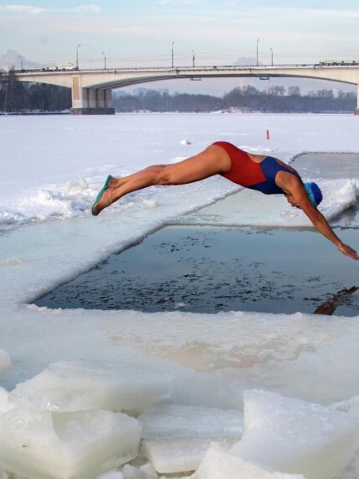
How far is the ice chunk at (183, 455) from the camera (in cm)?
275.4
